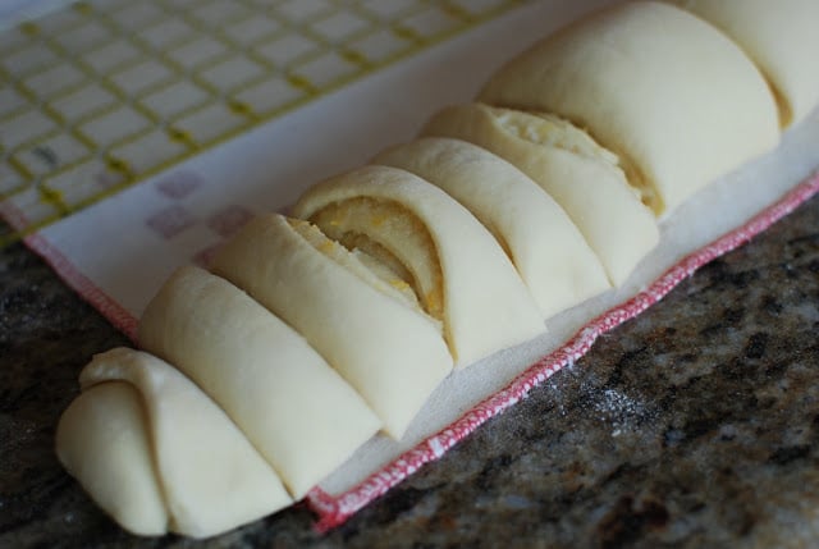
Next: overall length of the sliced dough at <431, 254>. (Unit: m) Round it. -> around 0.08m
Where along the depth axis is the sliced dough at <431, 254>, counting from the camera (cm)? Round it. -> 48cm, roughly.
